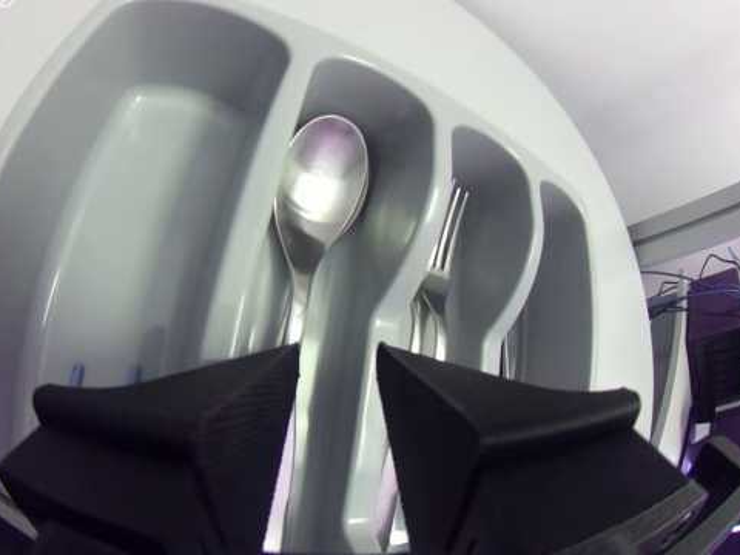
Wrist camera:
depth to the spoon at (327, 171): 0.145 m
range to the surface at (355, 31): 0.213 m
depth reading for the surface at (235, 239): 0.086 m
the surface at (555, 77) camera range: 0.435 m
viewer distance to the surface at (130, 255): 0.114 m
